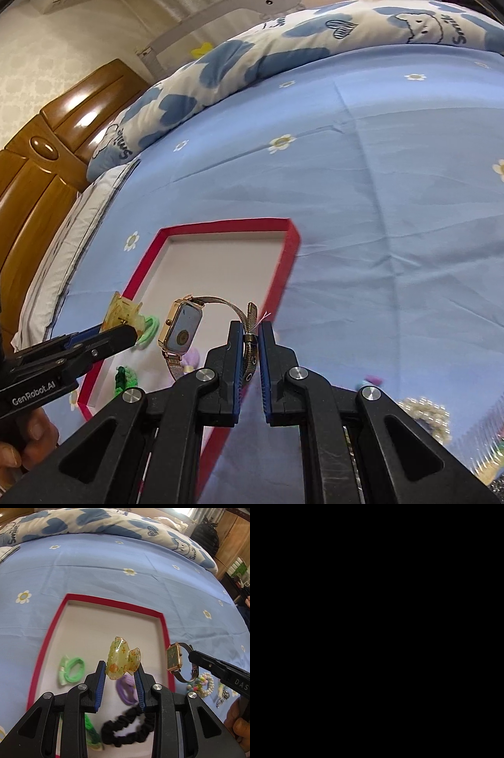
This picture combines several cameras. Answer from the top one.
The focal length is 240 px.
What's the z-distance of the gold square watch at column 181, row 329 from the camera, in centimeters? No need to be exact. 14 centimeters
Along the viewing direction, how far away is the spot at column 338, row 362, in centimeters? No need to be exact. 15 centimeters
how far between the gold square watch at column 181, row 329 and the spot at column 340, row 137
Measure in centimeters. No need to be exact. 30 centimeters
